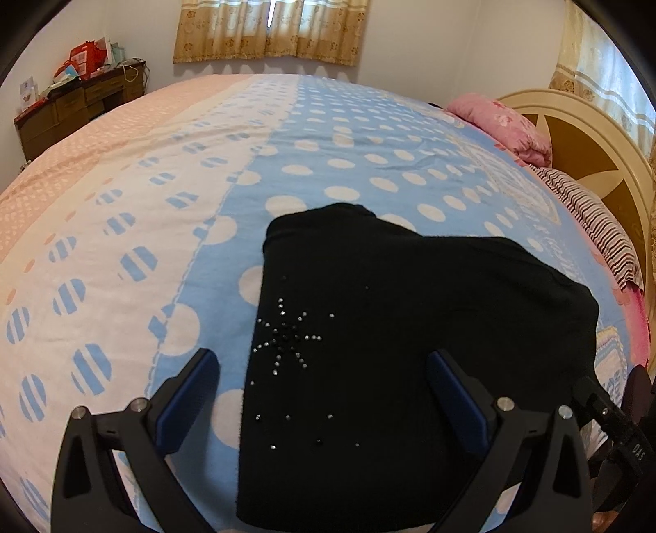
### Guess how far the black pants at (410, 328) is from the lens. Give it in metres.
0.114 metres

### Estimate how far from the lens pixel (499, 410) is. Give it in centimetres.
5.9 centimetres

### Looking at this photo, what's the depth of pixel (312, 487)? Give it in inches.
2.8 inches

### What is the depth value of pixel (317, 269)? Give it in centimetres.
12.8 centimetres

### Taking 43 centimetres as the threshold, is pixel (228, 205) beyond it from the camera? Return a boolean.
false

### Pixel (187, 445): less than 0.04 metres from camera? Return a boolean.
false

